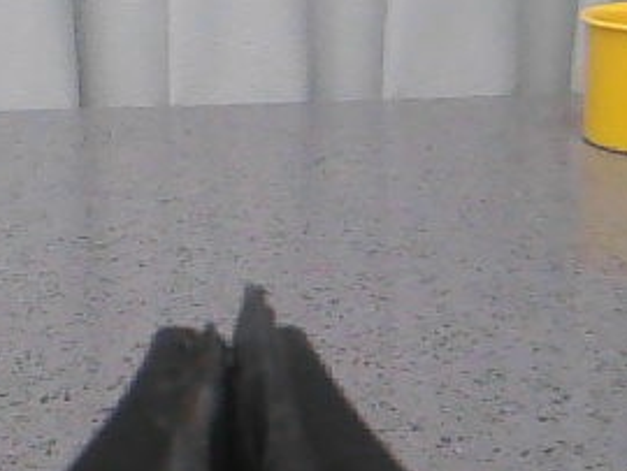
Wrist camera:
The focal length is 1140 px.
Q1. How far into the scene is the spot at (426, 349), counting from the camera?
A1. 39.1 centimetres

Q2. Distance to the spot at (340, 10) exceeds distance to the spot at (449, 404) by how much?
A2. 36.0 centimetres

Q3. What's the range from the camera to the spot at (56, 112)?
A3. 70.3 centimetres

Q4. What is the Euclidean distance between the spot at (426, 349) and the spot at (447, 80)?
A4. 36.2 centimetres

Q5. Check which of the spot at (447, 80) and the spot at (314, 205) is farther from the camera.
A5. the spot at (447, 80)

